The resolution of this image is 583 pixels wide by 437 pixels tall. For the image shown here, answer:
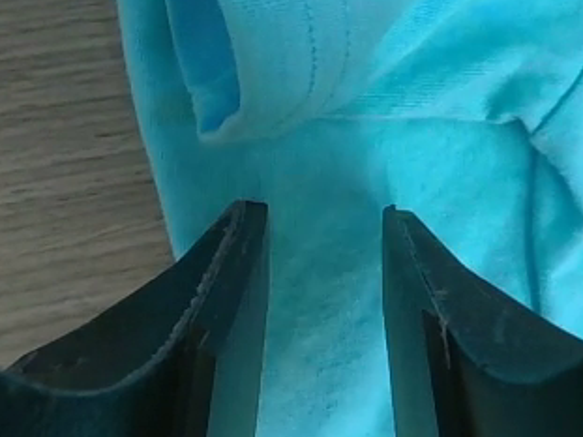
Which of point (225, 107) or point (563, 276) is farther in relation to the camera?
point (563, 276)

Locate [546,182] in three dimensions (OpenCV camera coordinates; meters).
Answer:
(0.055, -0.008, 0.157)

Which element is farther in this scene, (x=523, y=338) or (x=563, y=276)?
(x=563, y=276)

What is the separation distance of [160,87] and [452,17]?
0.058 meters

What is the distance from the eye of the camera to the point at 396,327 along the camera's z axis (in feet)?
0.375

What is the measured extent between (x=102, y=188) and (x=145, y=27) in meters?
0.034

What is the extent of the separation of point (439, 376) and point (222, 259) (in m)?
0.044

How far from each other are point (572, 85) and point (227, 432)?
0.098 meters

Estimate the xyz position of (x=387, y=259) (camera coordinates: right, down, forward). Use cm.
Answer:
(1.8, 0.7, 13.7)

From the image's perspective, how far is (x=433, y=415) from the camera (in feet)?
0.249

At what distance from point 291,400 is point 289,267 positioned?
0.030 m

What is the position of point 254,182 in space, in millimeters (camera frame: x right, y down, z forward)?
(-7, -7, 150)

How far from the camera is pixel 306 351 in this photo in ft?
0.532

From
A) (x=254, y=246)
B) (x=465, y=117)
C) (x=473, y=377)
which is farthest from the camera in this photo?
(x=465, y=117)

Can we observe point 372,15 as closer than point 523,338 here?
No

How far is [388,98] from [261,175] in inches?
1.18

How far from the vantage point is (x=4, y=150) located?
0.471 feet

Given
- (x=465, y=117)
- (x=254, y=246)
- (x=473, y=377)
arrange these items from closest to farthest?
(x=473, y=377) < (x=254, y=246) < (x=465, y=117)

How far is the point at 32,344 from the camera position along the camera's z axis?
15.6 cm

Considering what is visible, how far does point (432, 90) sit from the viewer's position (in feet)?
0.474

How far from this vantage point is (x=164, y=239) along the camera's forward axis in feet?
0.510

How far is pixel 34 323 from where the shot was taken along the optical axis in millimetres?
155

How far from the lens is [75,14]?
0.139 m
